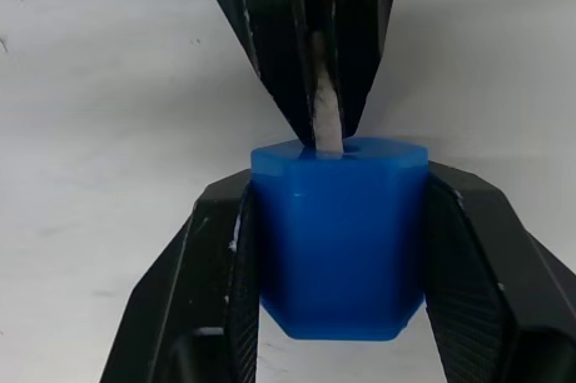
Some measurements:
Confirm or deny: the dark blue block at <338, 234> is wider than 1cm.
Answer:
yes
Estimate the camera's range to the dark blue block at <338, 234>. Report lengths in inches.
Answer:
The depth is 3.0in.
